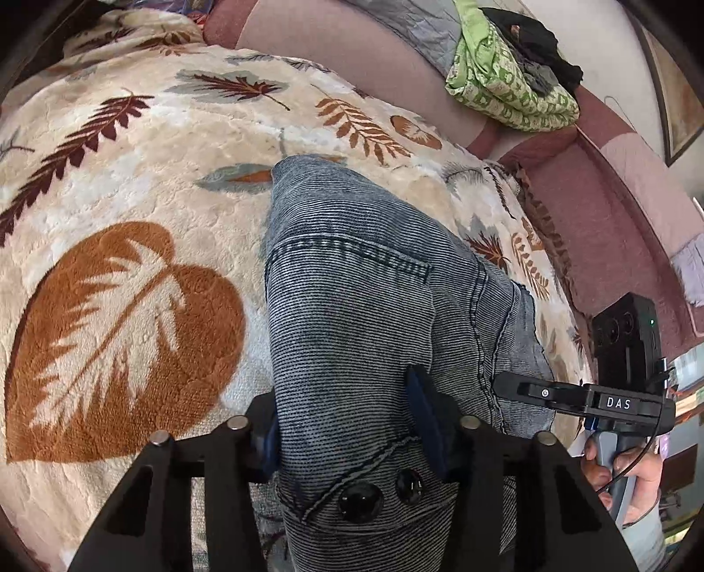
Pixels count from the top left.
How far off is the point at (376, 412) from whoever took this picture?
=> It's about 3.6 inches away.
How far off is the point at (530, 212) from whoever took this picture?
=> It's about 23.8 inches away.
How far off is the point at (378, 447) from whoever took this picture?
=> It's about 3.4 inches away.
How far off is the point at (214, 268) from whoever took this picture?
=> It's about 5.0 inches away.
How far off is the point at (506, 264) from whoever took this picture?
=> It's about 12.9 inches away.
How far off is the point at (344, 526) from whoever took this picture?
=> It's about 2.6 inches away.
